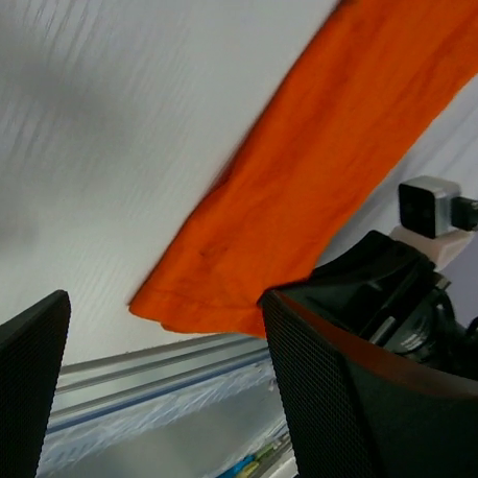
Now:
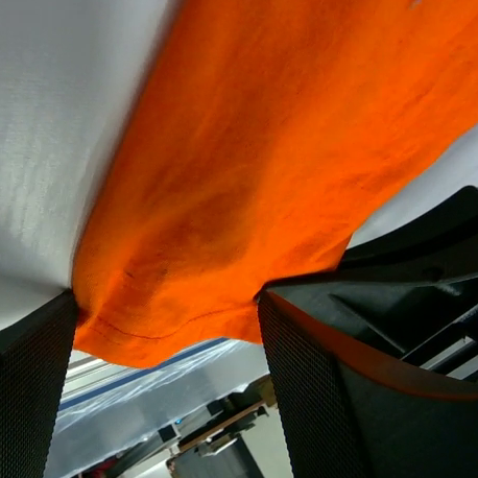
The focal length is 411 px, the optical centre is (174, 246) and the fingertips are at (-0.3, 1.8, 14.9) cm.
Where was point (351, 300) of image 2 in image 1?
[320, 300]
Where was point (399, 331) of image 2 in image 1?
[350, 319]
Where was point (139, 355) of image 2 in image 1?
[195, 319]
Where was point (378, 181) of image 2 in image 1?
[334, 213]
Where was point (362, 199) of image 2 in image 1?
[326, 225]
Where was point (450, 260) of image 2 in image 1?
[374, 267]
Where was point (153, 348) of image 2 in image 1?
[205, 314]
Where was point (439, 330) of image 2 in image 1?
[374, 315]
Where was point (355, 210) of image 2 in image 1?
[321, 232]
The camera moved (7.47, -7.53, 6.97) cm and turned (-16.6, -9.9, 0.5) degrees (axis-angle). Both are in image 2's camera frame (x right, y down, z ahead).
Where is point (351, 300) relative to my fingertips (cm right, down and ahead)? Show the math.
In image 1: (320, 300)
Lens distortion: small
With the camera's turn undone = (320, 300) rotated by (16.6, 9.9, -0.5) degrees = (407, 178)
Parallax in y = 178 − 300 = -122 px
Pixels from centre = 178 − 246 = -68 px
Depth = (focal length × move down − pixels from centre × move ahead) / parallax = (411 × (-7.53) − (-68) × 6.97) / (-122) = (-3094.83 − (-473.96)) / (-122) = -2620.87 / (-122) = 21.5 cm
Right of the camera = (x − centre x) × depth / focal length = (351 − 174) × 21.5 / 411 = 9.3 cm
Down from the camera = (y − centre y) × depth / focal length = (300 − 246) × 21.5 / 411 = 2.8 cm
Offset = (right, down, depth) − fingertips = (9.3, 2.8, 21.5) − (-0.3, 1.8, 14.9) = (9.6, 1.0, 6.6) cm
If I closed now, would that point be between the fingertips? no
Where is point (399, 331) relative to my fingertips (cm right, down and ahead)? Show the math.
In image 1: (350, 319)
Lens distortion: small
With the camera's turn undone = (350, 319) rotated by (16.6, 9.9, -0.5) degrees = (440, 198)
Parallax in y = 198 − 331 = -133 px
Pixels from centre = 198 − 246 = -48 px
Depth = (focal length × move down − pixels from centre × move ahead) / parallax = (411 × (-7.53) − (-48) × 6.97) / (-133) = (-3094.83 − (-334.56)) / (-133) = -2760.27 / (-133) = 20.8 cm
Right of the camera = (x − centre x) × depth / focal length = (399 − 174) × 20.8 / 411 = 11.4 cm
Down from the camera = (y − centre y) × depth / focal length = (331 − 246) × 20.8 / 411 = 4.3 cm
Offset = (right, down, depth) − fingertips = (11.4, 4.3, 20.8) − (-0.3, 1.8, 14.9) = (11.7, 2.5, 5.9) cm
If I closed now, would that point be between the fingertips? no
